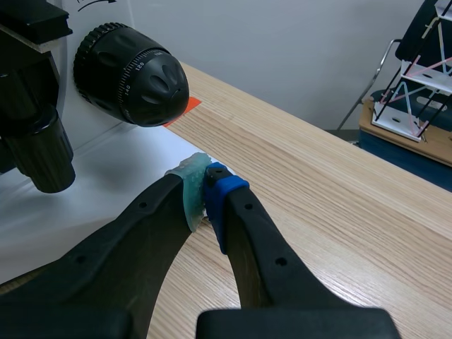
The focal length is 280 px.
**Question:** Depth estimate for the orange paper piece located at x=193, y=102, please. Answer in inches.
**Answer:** About 15 inches.

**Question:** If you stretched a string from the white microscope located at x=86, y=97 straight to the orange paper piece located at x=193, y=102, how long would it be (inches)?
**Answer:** About 8 inches.

